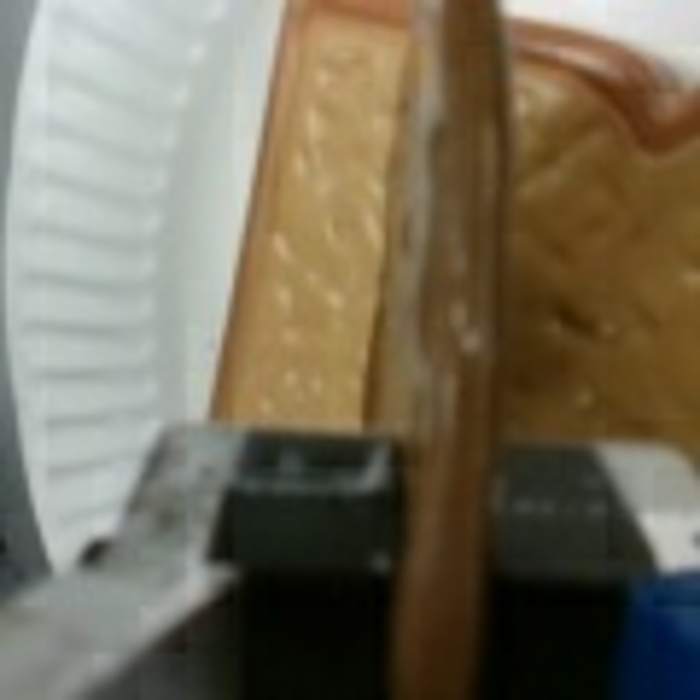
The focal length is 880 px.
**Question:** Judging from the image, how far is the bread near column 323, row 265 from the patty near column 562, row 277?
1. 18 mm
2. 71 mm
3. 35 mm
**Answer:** 3.

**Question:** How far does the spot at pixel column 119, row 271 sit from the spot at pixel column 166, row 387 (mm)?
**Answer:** 22 mm

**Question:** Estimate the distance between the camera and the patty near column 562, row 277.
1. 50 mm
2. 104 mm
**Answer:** 2.

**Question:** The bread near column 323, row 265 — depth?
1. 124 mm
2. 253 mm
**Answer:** 1.

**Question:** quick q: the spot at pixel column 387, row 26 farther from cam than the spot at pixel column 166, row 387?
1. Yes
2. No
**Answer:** 2.

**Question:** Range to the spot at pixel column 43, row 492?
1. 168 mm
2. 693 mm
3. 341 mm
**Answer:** 1.

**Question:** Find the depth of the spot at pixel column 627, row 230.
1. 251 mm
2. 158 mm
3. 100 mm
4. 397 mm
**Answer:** 3.

